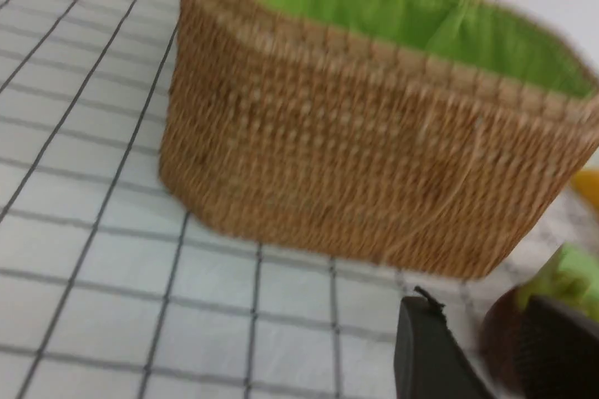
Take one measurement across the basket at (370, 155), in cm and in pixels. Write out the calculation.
Physical span ≈ 24.4 cm
Edges: (169, 97), (590, 156)
Span in pixels = √((590 − 169)² + (156 − 97)²) = 425 px
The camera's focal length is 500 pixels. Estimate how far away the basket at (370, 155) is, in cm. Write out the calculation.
Distance = focal length × physical span / span in pixels = 500 × 24.4 / 425 = 28.7 cm
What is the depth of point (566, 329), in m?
0.099
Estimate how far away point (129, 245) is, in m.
0.279
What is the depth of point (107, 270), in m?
0.263
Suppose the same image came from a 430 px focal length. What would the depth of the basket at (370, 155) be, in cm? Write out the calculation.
Distance = focal length × physical span / span in pixels = 430 × 24.4 / 425 = 24.7 cm
